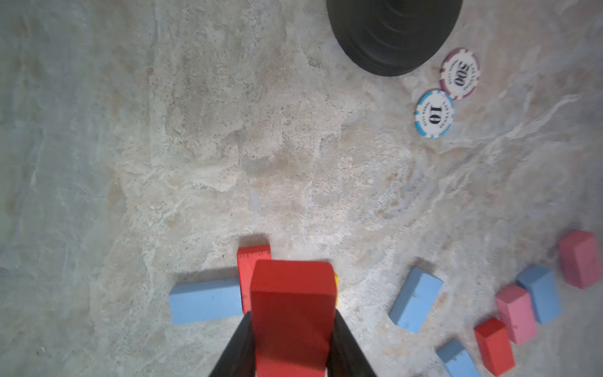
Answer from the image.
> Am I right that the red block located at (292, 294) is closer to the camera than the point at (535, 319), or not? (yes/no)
Yes
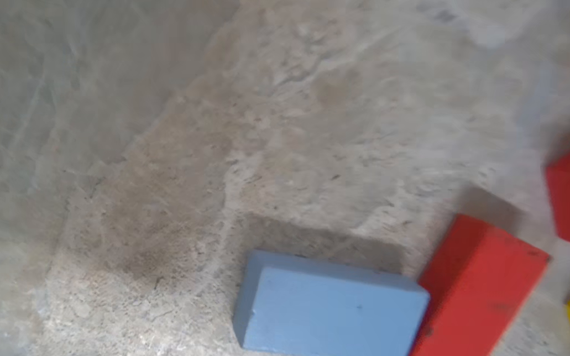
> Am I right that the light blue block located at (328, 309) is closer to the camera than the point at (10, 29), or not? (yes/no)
No
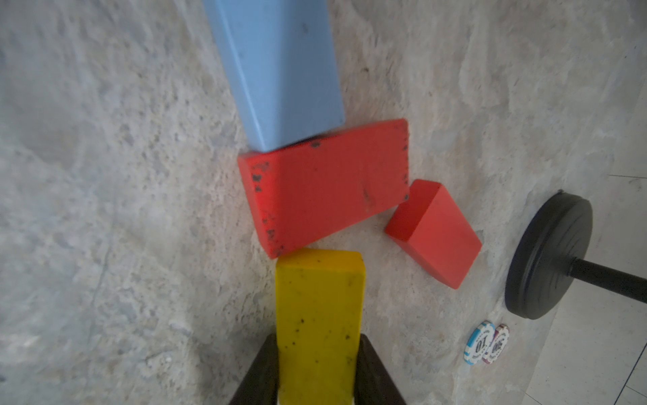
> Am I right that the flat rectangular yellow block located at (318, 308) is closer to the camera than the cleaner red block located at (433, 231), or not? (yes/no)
Yes
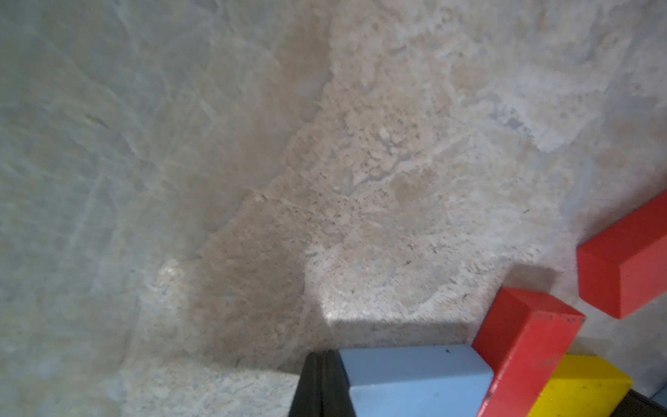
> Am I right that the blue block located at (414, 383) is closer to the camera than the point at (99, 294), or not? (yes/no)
No
